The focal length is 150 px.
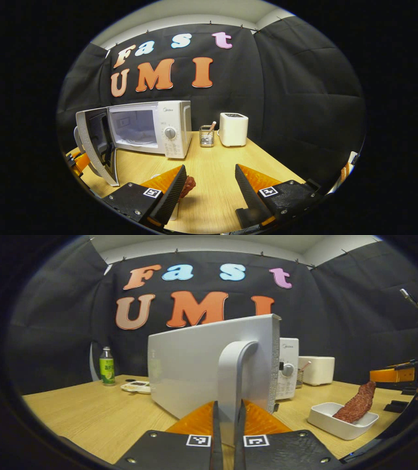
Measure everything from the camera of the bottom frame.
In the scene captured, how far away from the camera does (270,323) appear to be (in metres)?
0.124

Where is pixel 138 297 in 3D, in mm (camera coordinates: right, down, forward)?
(-532, -449, 937)

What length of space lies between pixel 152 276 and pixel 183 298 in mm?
400

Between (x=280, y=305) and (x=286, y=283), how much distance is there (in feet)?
0.715

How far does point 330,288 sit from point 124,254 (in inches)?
83.46

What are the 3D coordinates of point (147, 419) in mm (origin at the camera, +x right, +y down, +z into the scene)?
(-142, 173, 284)

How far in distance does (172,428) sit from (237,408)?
5.8 centimetres

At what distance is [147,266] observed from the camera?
982 millimetres

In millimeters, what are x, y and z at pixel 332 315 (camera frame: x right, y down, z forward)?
(810, -272, 689)

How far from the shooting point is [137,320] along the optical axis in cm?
91.5

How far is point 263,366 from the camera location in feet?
0.424

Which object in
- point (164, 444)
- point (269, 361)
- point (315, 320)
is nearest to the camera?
point (164, 444)

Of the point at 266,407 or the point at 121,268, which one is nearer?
the point at 266,407

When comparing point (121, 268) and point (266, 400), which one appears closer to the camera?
point (266, 400)

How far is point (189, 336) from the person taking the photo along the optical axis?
8.24 inches

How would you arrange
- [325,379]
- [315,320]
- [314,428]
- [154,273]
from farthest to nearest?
[154,273]
[315,320]
[325,379]
[314,428]

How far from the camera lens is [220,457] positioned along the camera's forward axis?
0.062 m

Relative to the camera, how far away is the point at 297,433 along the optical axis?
6.5 cm

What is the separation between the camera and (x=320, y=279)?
73.3 centimetres

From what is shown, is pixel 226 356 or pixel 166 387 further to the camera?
pixel 166 387

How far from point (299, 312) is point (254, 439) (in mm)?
929

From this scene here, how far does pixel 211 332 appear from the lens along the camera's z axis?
176 mm

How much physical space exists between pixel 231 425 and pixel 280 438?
59mm
